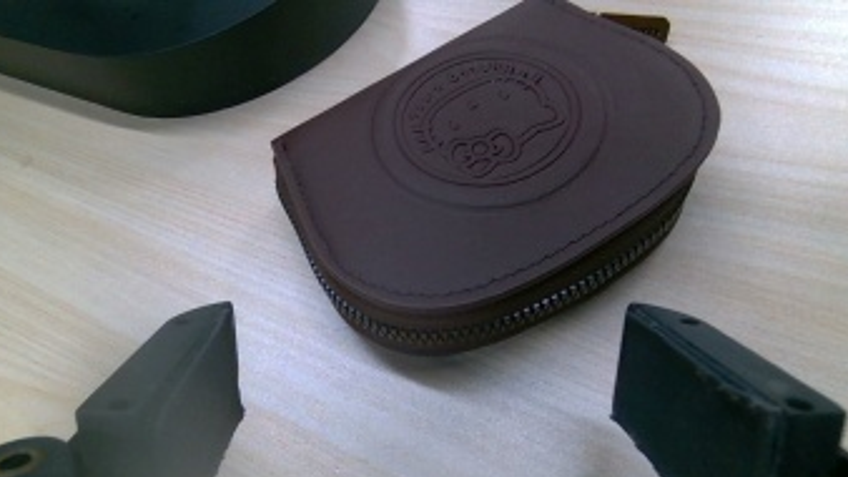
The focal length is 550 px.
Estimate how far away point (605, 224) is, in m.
0.12
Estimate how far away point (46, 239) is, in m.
0.20
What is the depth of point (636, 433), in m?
0.09
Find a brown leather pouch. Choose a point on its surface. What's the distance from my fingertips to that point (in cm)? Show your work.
Where the fingertips would meet: pixel (421, 332), depth ≈ 11.2 cm
Brown leather pouch: pixel (482, 187), depth ≈ 13.2 cm
Forward = object depth − fingertip depth = 13.2 − 11.2 = 2.0 cm
Right of the fingertips ≈ 1.7 cm
Down from the fingertips ≈ -3.4 cm
Straight-line distance = √(forward² + right² + down²) = √(2.0² + 1.7² + (-3.4)²) = 4.3 cm
